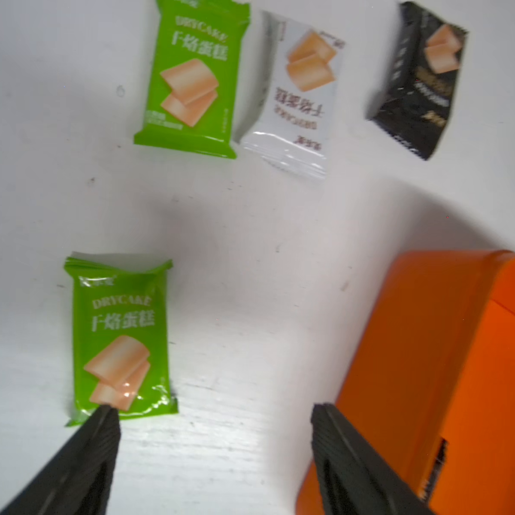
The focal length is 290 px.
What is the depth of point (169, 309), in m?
0.16
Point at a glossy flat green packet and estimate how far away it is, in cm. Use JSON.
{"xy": [119, 343], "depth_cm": 13.8}
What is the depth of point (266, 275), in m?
0.17
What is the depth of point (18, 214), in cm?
14.1
